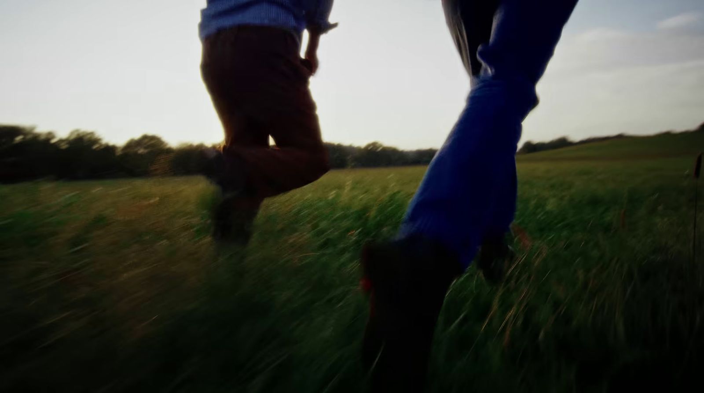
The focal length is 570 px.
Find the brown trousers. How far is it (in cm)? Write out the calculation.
Pixel: (264, 108)
Edge pixels: (237, 26), (292, 188)
Size in pixels = sqrt((292 - 237)**2 + (188 - 26)**2) = 171 px
True size ~ 61.0 cm
Distance from the camera = focal length * true size / size in pixels = 570 * 61.0 / 171 = 203.3 cm
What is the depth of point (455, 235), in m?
1.28
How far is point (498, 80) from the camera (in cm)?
145.2
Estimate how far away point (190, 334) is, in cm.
119.6
